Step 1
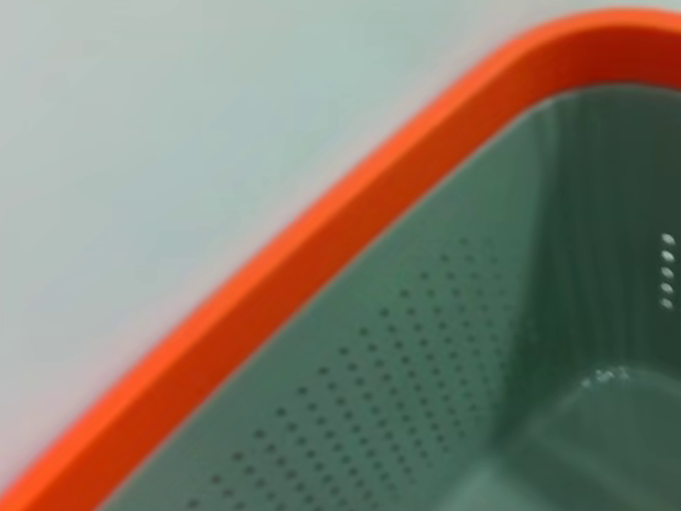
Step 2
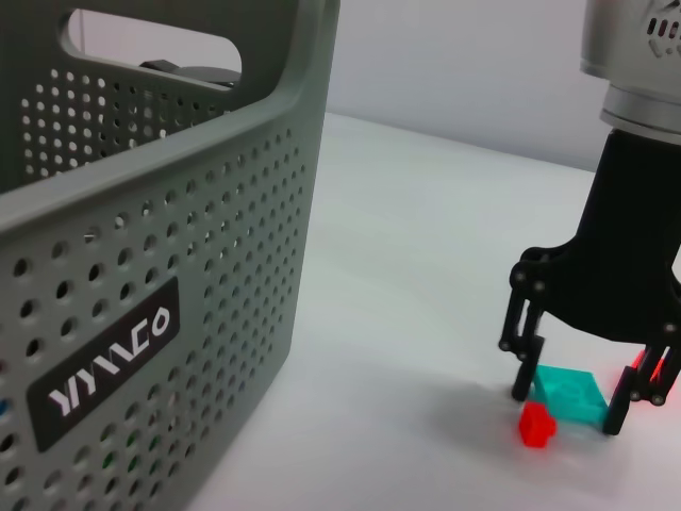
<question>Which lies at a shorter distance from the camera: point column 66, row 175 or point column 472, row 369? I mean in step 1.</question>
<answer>Point column 66, row 175</answer>
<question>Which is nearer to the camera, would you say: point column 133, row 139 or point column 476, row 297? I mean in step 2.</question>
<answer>Point column 133, row 139</answer>
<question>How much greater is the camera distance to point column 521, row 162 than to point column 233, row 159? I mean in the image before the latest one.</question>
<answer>65 millimetres</answer>
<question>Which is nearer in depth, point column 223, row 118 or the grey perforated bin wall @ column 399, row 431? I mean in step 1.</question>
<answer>Point column 223, row 118</answer>
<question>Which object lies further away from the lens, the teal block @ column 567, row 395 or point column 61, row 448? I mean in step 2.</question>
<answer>The teal block @ column 567, row 395</answer>
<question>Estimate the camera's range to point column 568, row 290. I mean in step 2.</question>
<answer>291 millimetres</answer>
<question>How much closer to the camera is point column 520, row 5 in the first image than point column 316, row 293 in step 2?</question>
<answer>125 millimetres</answer>
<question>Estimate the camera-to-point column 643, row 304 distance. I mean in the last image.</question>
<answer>277 millimetres</answer>
